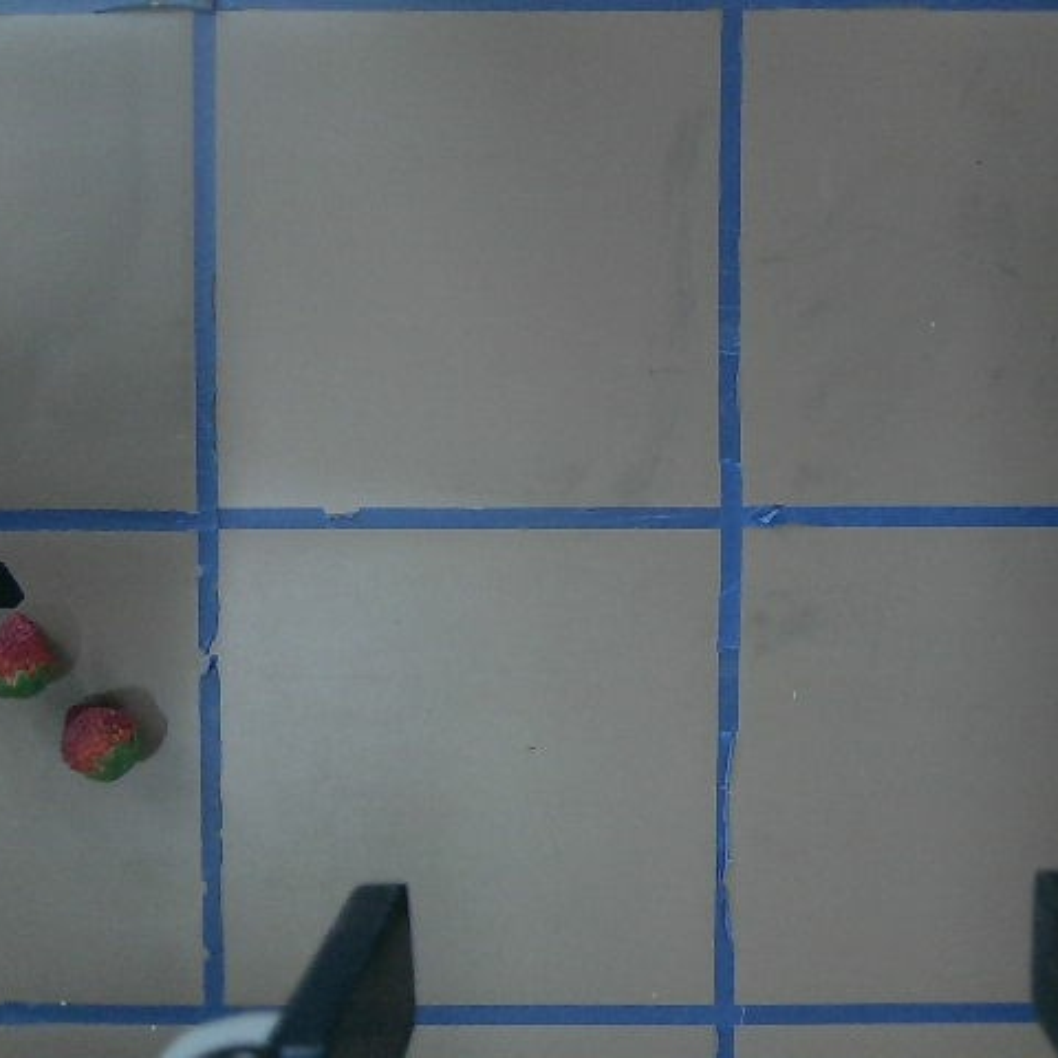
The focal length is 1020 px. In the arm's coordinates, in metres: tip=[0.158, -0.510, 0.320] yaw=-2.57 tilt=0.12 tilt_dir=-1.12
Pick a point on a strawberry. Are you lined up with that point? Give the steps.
Strawberry: at (14, 662)
Where the gripper would land: (662, 669)
Gap right in the image ~ -0.287 m
Gap up in the image ~ 0.012 m
Image right, in the arm's axes = (cos(yaw), sin(yaw)) = (cos(-2.57), sin(-2.57)) = (-0.841, -0.541)
Image up, in the arm's axes = (-sin(yaw), cos(yaw)) = (0.541, -0.841)
Move = gap right * image right + gap up * image up = -0.287 * (-0.841, -0.541) + 0.012 * (0.541, -0.841) = (0.248, 0.145) m
New position = tip + move = (0.158, -0.510) + (0.248, 0.145) = (0.406, -0.365) m
Distance to move = sqrt(0.248**2 + 0.145**2) = 0.287 m
Lined up (within 0.02 m)? 0.287 >= 0.02, so no
